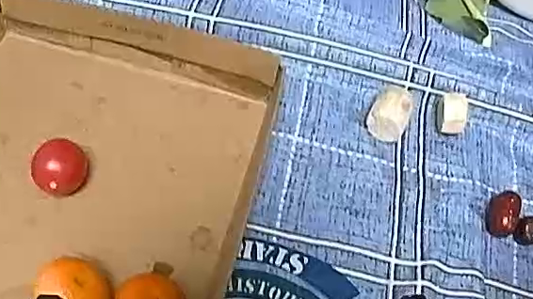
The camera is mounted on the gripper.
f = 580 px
- Ignoring left and right, is the tomato located at column 58, row 165 up or down from the shallow cardboard tray located at column 140, row 55 in the picture?
= down
- The tomato located at column 58, row 165 is fixed in place; which horizontal direction should the shallow cardboard tray located at column 140, row 55 be shifted to reach it?
= left
- if the fingers only open to 50mm, is the tomato located at column 58, row 165 narrow enough for them? Answer yes or no.
= yes
